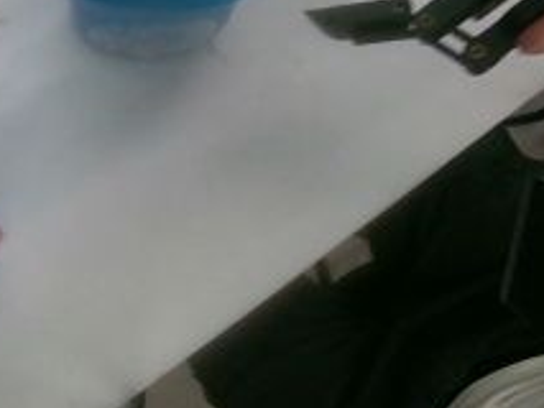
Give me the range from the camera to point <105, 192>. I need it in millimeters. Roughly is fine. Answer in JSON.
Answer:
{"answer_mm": 358}
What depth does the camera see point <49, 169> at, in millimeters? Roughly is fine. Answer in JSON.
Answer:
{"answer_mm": 346}
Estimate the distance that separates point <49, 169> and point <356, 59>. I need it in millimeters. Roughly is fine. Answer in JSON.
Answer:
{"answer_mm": 222}
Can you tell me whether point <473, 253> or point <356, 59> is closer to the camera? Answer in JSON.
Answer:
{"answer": "point <356, 59>"}
